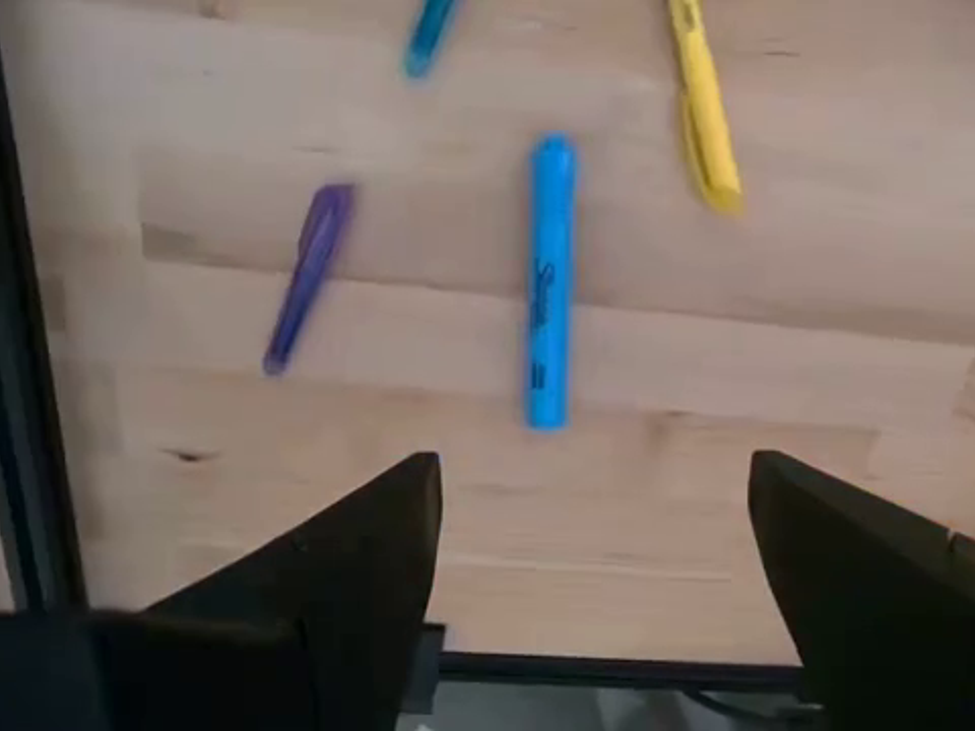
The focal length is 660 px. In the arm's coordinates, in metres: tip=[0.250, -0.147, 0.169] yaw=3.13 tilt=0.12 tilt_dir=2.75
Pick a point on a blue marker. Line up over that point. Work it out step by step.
Blue marker: at (551, 281)
Where the gripper would land: (518, 254)
Gap right in the image ≈ 0.012 m
Gap up in the image ≈ -0.009 m
Image right, in the arm's axes = (cos(yaw), sin(yaw)) = (cos(3.13), sin(3.13)) = (-1.000, 0.012)
Image up, in the arm's axes = (-sin(yaw), cos(yaw)) = (-0.012, -1.000)
Move = gap right × image right + gap up × image up = 0.012 × (-1.000, 0.012) + (-0.009) × (-0.012, -1.000) = (-0.012, 0.009) m
Goal = tip + move = (0.250, -0.147) + (-0.012, 0.009) = (0.238, -0.138) m
Distance to move = √((-0.012)² + 0.009²) = 0.015 m
Already lined up (within 0.02 m)? 0.015 < 0.02, so yes
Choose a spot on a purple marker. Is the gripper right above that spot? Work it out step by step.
Purple marker: at (307, 279)
Where the gripper would land: (518, 254)
Gap right in the image ≈ -0.086 m
Gap up in the image ≈ -0.007 m
Image right, in the arm's axes = (cos(yaw), sin(yaw)) = (cos(3.13), sin(3.13)) = (-1.000, 0.012)
Image up, in the arm's axes = (-sin(yaw), cos(yaw)) = (-0.012, -1.000)
Move = gap right × image right + gap up × image up = -0.086 × (-1.000, 0.012) + (-0.007) × (-0.012, -1.000) = (0.086, 0.006) m
Goal = tip + move = (0.250, -0.147) + (0.086, 0.006) = (0.336, -0.141) m
Distance to move = √(0.086² + 0.006²) = 0.086 m
Lined up (within 0.02 m)? 0.086 ≥ 0.02, so no
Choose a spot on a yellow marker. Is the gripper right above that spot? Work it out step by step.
Yellow marker: at (699, 102)
Where the gripper would land: (518, 254)
Gap right in the image ≈ 0.069 m
Gap up in the image ≈ 0.058 m
Image right, in the arm's axes = (cos(yaw), sin(yaw)) = (cos(3.13), sin(3.13)) = (-1.000, 0.012)
Image up, in the arm's axes = (-sin(yaw), cos(yaw)) = (-0.012, -1.000)
Move = gap right × image right + gap up × image up = 0.069 × (-1.000, 0.012) + 0.058 × (-0.012, -1.000) = (-0.070, -0.057) m
Goal = tip + move = (0.250, -0.147) + (-0.070, -0.057) = (0.180, -0.204) m
Distance to move = √((-0.070)² + (-0.057)²) = 0.090 m
Lined up (within 0.02 m)? 0.090 ≥ 0.02, so no
